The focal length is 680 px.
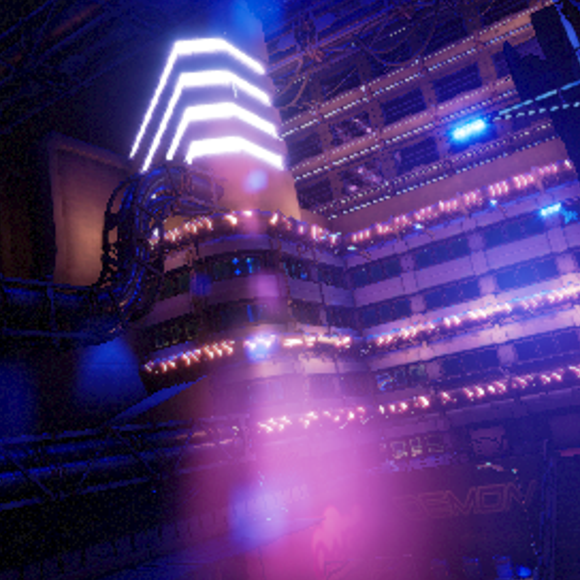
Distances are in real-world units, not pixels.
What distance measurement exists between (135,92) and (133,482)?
30.3 m

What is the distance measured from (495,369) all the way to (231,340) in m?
16.8

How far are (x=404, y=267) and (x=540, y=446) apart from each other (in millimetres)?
15414

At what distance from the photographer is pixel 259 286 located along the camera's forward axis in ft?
134

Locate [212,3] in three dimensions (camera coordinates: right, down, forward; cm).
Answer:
(-272, -991, 2282)

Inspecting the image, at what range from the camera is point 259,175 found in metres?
44.7

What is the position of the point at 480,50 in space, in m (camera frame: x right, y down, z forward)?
(15.14, -19.33, 54.36)

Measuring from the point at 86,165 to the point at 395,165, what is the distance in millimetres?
27053

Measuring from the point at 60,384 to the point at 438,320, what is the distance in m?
24.5

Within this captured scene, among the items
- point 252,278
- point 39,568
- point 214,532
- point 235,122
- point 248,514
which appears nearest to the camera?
point 39,568

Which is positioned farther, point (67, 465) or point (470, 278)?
point (470, 278)

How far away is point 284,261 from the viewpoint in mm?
44366

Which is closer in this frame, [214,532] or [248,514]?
[214,532]

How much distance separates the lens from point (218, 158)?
143 feet

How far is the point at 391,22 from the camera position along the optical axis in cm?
5431

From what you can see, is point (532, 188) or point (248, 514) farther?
point (532, 188)

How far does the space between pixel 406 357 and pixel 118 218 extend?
75.5ft

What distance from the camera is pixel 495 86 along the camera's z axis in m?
53.3

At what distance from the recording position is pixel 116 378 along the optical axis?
133ft

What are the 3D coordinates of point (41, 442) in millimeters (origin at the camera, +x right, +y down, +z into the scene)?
(-8681, 5233, 23637)

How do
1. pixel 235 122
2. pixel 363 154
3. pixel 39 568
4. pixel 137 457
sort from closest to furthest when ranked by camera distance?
pixel 39 568
pixel 137 457
pixel 235 122
pixel 363 154

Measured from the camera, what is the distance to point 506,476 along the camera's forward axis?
3986 cm

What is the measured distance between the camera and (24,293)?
91.0 ft
